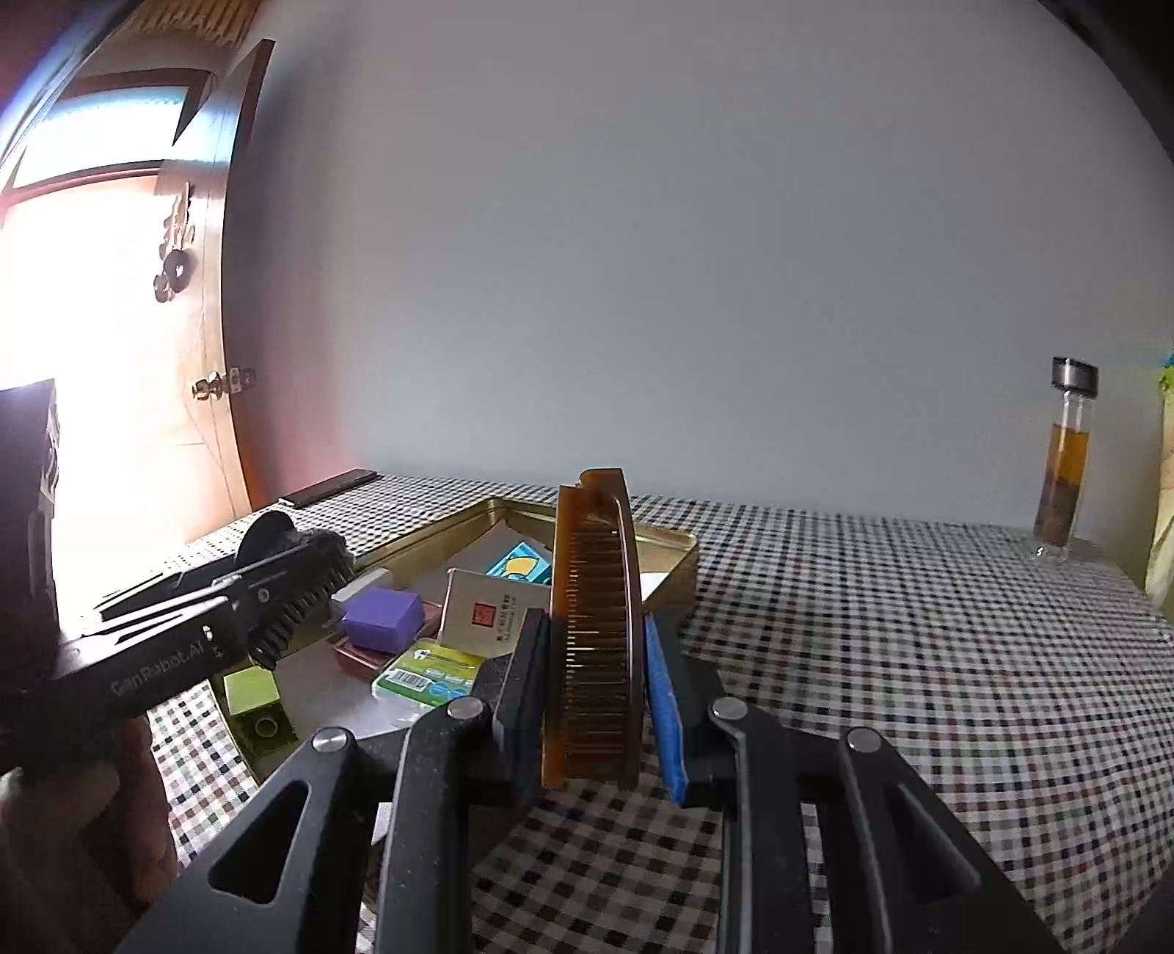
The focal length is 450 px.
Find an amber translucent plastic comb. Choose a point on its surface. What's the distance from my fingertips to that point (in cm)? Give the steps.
Where the fingertips would meet: at (597, 627), depth: about 12.9 cm
Amber translucent plastic comb: at (593, 733), depth: about 10.1 cm
Ahead = object depth - fingertip depth = 10.1 - 12.9 = -2.8 cm
Right of the fingertips: about -0.1 cm
Down from the fingertips: about 2.1 cm
Straight-line distance = sqrt(ahead^2 + right^2 + down^2) = sqrt((-2.8)^2 + (-0.1)^2 + 2.1^2) = 3.5 cm
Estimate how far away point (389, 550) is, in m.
0.305
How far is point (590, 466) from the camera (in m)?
0.555
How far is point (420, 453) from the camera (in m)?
0.661
